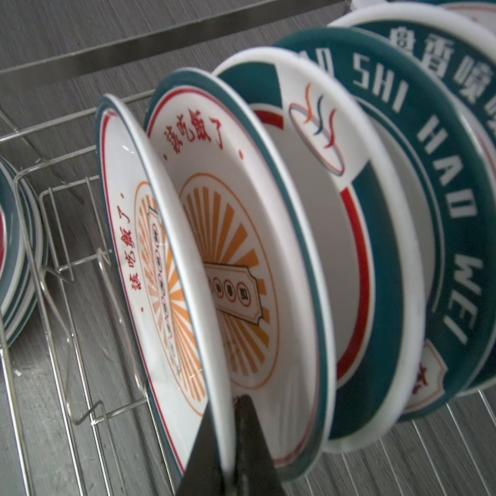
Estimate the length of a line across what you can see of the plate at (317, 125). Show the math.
True span ~ 12.8 cm
Edges: (284, 50), (395, 422)
Span in the image = sqrt((395 - 284)**2 + (422 - 50)**2) = 388 px
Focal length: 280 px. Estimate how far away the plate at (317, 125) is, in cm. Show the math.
Depth = focal length * true span / span in the image = 280 * 12.8 / 388 = 9.2 cm
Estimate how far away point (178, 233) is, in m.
0.07
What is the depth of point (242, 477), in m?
0.06
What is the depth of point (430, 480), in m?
0.23
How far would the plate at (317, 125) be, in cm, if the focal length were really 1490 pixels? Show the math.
Depth = focal length * true span / span in the image = 1490 * 12.8 / 388 = 49.2 cm
